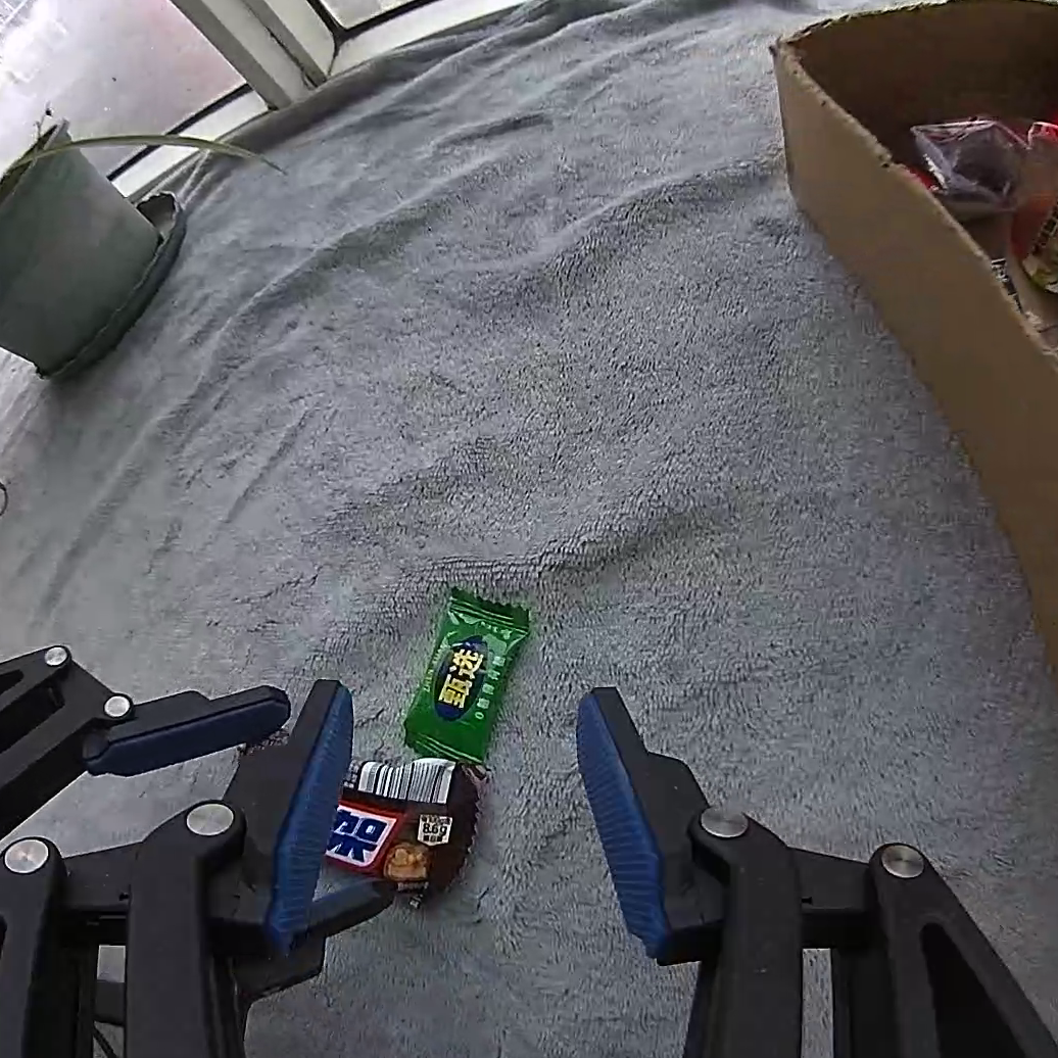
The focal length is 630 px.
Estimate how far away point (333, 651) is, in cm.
18.7
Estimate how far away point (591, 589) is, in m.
0.16
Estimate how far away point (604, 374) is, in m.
0.18
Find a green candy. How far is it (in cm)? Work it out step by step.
Pixel: (469, 677)
Edge pixels: (438, 756), (492, 603)
Size in the image = √((492 - 438)² + (756 - 603)²) = 162 px
Physical size ≈ 4.3 cm
Distance from the camera = focal length × physical size / size in the image = 630 × 4.3 / 162 = 16.7 cm
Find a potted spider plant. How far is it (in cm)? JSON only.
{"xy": [43, 253], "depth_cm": 26.8}
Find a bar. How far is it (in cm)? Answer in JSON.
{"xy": [407, 820], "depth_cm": 14.5}
